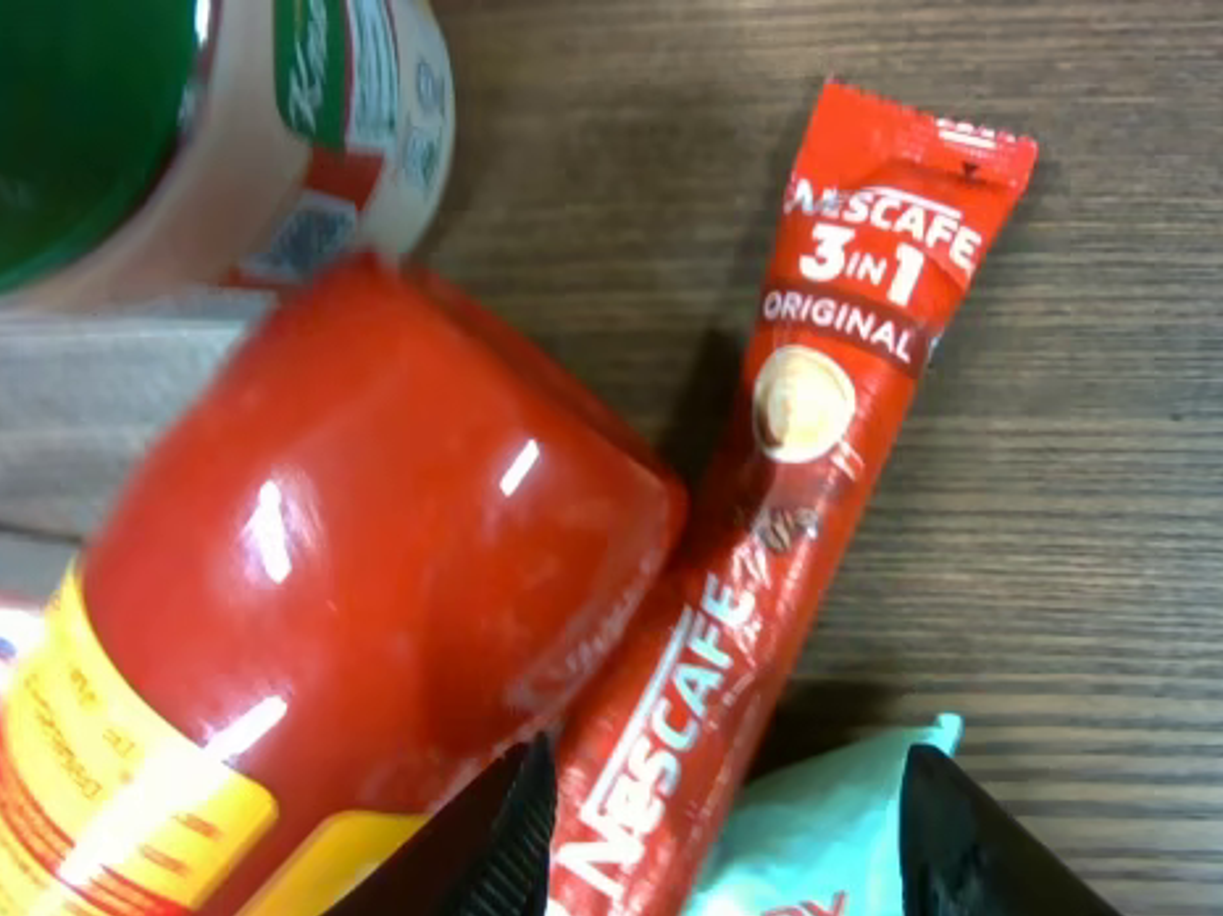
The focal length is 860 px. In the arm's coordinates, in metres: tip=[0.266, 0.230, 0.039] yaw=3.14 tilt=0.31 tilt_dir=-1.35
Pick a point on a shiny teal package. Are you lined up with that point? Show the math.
Shiny teal package: at (800, 883)
Going straight down, the gripper lands at: (738, 692)
Error right in the picture ≈ 0.009 m
Error up in the picture ≈ -0.026 m
Picture right, in the arm's axes = (cos(yaw), sin(yaw)) = (cos(3.14), sin(3.14)) = (-1.000, 0.002)
Picture up, in the arm's axes = (-sin(yaw), cos(yaw)) = (-0.002, -1.000)
Move = error right × picture right + error up × picture up = 0.009 × (-1.000, 0.002) + (-0.026) × (-0.002, -1.000) = (-0.009, 0.026) m
New position = tip + move = (0.266, 0.230) + (-0.009, 0.026) = (0.257, 0.256) m
Length of the move = √((-0.009)² + 0.026²) = 0.028 m
Lined up (within 0.02 m)? 0.028 ≥ 0.02, so no
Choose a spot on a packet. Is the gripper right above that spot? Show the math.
Packet: at (906, 185)
Going straight down, the gripper lands at: (738, 692)
Error right in the picture ≈ 0.023 m
Error up in the picture ≈ 0.072 m
Picture right, in the arm's axes = (cos(yaw), sin(yaw)) = (cos(3.14), sin(3.14)) = (-1.000, 0.002)
Picture up, in the arm's axes = (-sin(yaw), cos(yaw)) = (-0.002, -1.000)
Move = error right × picture right + error up × picture up = 0.023 × (-1.000, 0.002) + 0.072 × (-0.002, -1.000) = (-0.023, -0.072) m
New position = tip + move = (0.266, 0.230) + (-0.023, -0.072) = (0.243, 0.158) m
Length of the move = √((-0.023)² + (-0.072)²) = 0.076 m
Lined up (within 0.02 m)? 0.076 ≥ 0.02, so no
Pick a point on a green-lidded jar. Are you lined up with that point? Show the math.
Green-lidded jar: at (40, 82)
Going straight down, the gripper lands at: (738, 692)
Error right in the picture ≈ -0.055 m
Error up in the picture ≈ 0.069 m
Picture right, in the arm's axes = (cos(yaw), sin(yaw)) = (cos(3.14), sin(3.14)) = (-1.000, 0.002)
Picture up, in the arm's axes = (-sin(yaw), cos(yaw)) = (-0.002, -1.000)
Move = error right × picture right + error up × picture up = -0.055 × (-1.000, 0.002) + 0.069 × (-0.002, -1.000) = (0.055, -0.069) m
New position = tip + move = (0.266, 0.230) + (0.055, -0.069) = (0.321, 0.161) m
Length of the move = √(0.055² + (-0.069)²) = 0.088 m
Lined up (within 0.02 m)? 0.088 ≥ 0.02, so no
